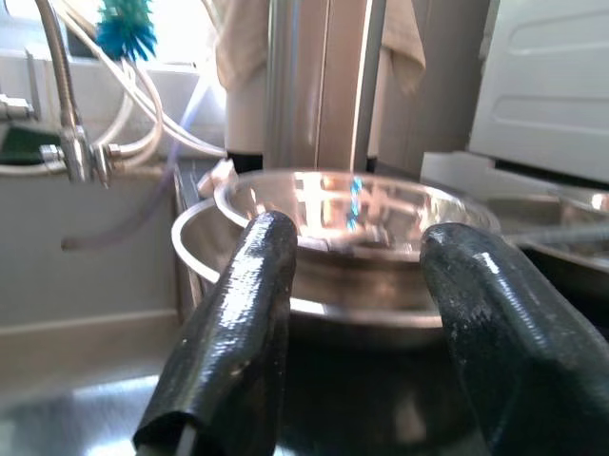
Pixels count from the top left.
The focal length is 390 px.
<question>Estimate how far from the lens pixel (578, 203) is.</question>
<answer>264 millimetres</answer>
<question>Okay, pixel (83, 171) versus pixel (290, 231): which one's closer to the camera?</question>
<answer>pixel (290, 231)</answer>
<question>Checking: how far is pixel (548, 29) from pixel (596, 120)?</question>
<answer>125 millimetres</answer>
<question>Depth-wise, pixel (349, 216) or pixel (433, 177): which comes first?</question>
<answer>pixel (349, 216)</answer>
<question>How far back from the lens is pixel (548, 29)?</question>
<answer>440 millimetres</answer>
